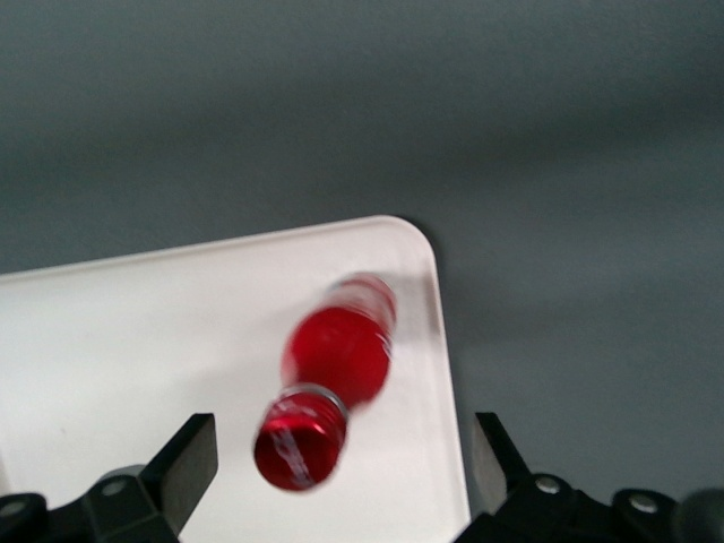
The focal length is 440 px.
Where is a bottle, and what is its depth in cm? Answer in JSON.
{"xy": [335, 359], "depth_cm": 18.4}
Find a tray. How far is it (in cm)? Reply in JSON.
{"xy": [119, 347], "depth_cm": 32.7}
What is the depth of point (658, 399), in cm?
30.6
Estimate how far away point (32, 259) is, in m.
0.320
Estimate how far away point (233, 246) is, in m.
0.309
